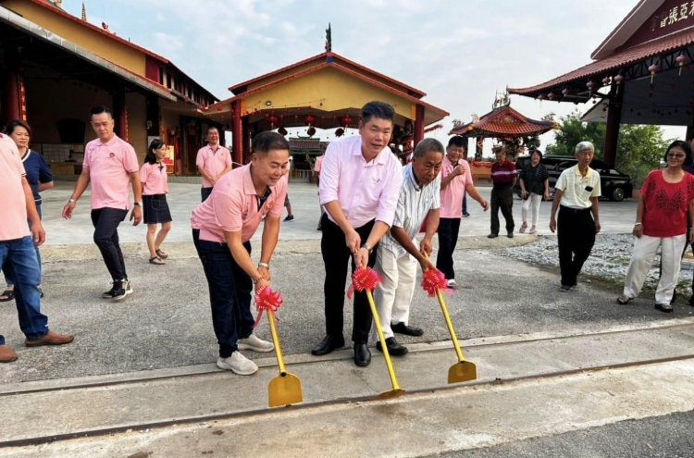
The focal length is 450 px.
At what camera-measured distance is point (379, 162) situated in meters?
3.10

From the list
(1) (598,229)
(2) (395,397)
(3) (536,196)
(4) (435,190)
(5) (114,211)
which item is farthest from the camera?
(3) (536,196)

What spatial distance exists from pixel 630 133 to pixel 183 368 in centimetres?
4041

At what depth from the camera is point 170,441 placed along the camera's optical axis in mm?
2303

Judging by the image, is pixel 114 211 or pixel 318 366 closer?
pixel 318 366

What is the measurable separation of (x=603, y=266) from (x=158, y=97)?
17.9 meters

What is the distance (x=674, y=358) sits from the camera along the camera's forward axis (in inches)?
135

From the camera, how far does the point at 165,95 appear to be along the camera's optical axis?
52.5ft

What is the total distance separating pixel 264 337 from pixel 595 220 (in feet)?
13.2

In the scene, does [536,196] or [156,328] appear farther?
[536,196]

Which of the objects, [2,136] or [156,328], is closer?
[2,136]

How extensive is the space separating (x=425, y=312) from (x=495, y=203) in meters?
4.50

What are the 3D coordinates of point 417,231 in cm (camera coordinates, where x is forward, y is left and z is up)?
(363, -57, -2)

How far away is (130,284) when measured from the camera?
4.91m

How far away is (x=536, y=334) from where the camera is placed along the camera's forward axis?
390cm

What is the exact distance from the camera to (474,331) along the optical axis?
3953mm

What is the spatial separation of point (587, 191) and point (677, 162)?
0.91 m

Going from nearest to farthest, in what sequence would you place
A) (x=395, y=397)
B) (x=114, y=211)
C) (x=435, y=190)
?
1. (x=395, y=397)
2. (x=435, y=190)
3. (x=114, y=211)

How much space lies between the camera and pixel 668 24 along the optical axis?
14844 mm

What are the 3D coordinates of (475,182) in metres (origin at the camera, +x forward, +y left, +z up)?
(25.94, -7.32, 2.64)

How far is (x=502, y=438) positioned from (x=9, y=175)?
355 centimetres

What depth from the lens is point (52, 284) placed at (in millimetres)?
5035

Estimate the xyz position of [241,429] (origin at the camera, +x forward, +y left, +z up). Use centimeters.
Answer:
(241, 56, -107)
